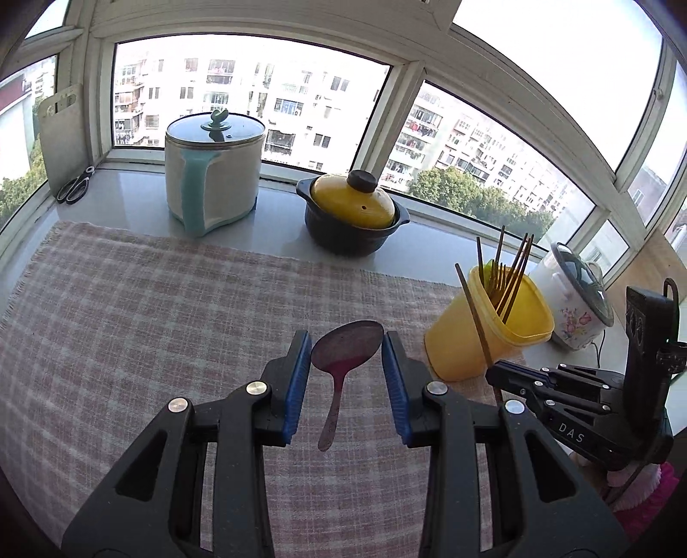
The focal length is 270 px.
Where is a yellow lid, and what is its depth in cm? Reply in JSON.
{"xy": [354, 200], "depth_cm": 39.3}
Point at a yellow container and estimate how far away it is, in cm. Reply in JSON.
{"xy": [451, 341], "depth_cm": 30.8}
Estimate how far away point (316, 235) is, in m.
0.431
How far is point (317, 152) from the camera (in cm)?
54.1
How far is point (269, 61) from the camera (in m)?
0.375
